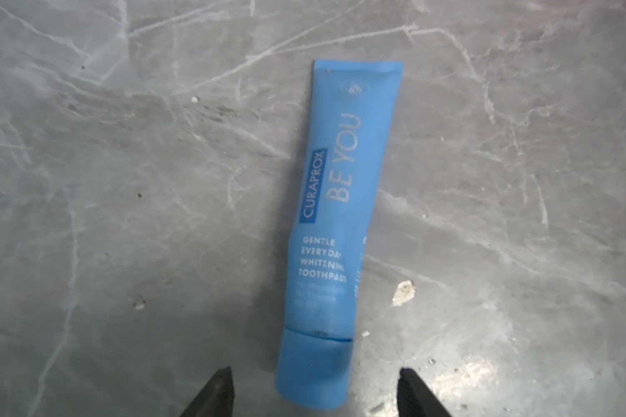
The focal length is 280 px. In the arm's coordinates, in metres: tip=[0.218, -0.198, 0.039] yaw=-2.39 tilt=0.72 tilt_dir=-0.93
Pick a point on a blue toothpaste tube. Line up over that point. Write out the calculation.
Blue toothpaste tube: at (354, 90)
Spot straight below the gripper: (319, 373)
Gap right in the picture ≈ 0.017 m
Gap up in the picture ≈ 0.119 m
Picture right, in the arm's axes = (cos(yaw), sin(yaw)) = (cos(-2.39), sin(-2.39)) = (-0.731, -0.683)
Picture up, in the arm's axes = (-sin(yaw), cos(yaw)) = (0.683, -0.731)
Move = gap right × picture right + gap up × picture up = 0.017 × (-0.731, -0.683) + 0.119 × (0.683, -0.731) = (0.069, -0.099) m
Target = tip + move = (0.218, -0.198) + (0.069, -0.099) = (0.287, -0.297) m
Length of the move = √(0.069² + (-0.099)²) = 0.121 m
Lined up before the move (within 0.02 m)? 0.121 ≥ 0.02, so no
